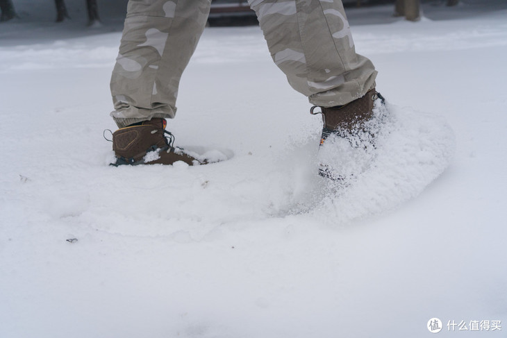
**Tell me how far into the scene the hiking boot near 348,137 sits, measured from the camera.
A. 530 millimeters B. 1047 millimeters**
B. 1047 millimeters

